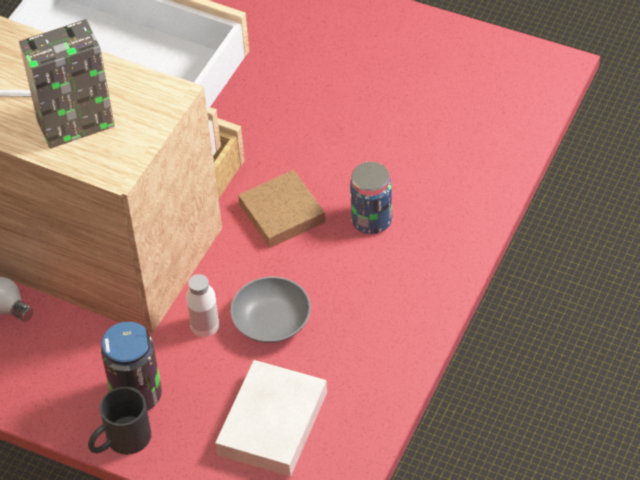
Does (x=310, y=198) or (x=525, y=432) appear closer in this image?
(x=310, y=198)

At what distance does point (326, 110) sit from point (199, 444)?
0.677m

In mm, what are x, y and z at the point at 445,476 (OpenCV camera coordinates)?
(226, 426, 3564)

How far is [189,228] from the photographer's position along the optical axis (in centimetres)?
303.3

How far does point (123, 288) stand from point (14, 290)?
0.189m

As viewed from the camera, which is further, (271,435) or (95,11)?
(95,11)

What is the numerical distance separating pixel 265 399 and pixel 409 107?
642 millimetres

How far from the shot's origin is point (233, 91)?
3342 millimetres

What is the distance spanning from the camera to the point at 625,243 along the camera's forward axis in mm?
3873

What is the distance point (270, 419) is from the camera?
2.892m

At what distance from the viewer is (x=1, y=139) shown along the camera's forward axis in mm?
2850

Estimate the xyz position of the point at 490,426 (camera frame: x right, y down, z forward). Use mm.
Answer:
(312, 341, 3625)

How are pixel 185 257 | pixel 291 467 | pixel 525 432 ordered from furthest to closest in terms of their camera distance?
pixel 525 432 > pixel 185 257 > pixel 291 467

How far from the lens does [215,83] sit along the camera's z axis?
3005 millimetres

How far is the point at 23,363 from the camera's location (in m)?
3.014

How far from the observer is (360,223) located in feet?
10.236

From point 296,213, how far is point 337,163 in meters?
0.143
